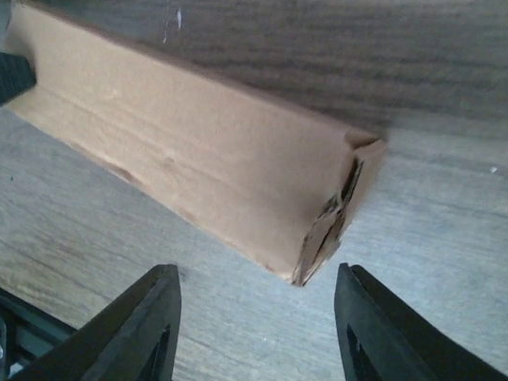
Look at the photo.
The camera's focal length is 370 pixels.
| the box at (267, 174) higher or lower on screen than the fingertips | higher |
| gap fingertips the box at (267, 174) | 41 mm |
